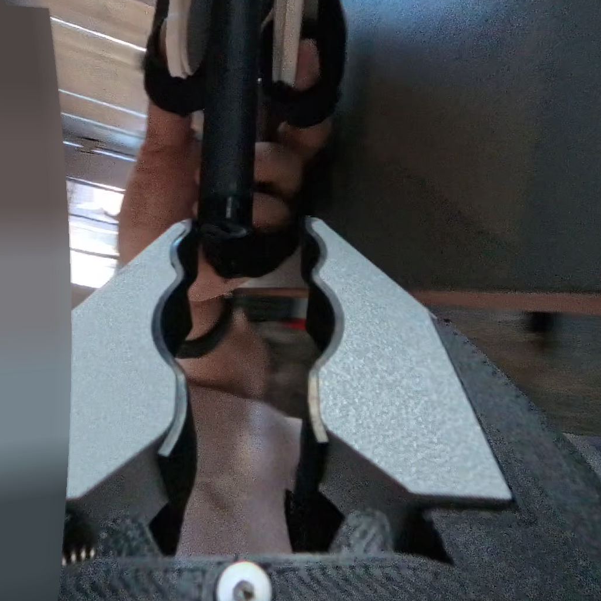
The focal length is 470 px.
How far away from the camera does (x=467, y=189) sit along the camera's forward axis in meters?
0.149

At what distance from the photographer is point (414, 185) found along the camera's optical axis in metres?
0.173

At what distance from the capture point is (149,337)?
0.088 metres

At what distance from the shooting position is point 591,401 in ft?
4.315

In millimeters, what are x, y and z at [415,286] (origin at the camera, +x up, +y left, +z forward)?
(6, -37, 162)

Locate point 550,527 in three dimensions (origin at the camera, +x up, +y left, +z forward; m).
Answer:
(-0.028, -0.031, 0.066)

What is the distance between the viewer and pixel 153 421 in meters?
0.073

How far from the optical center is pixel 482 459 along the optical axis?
0.073m

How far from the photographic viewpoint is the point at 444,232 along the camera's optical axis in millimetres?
154

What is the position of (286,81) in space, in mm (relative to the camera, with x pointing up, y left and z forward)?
(81, 6, 167)

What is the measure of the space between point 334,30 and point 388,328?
156mm

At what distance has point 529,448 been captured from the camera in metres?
0.075

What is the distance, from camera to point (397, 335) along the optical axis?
9.3cm
